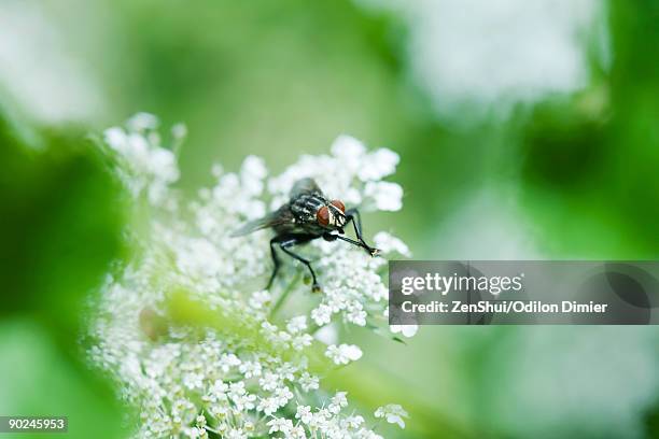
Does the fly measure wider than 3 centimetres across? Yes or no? no
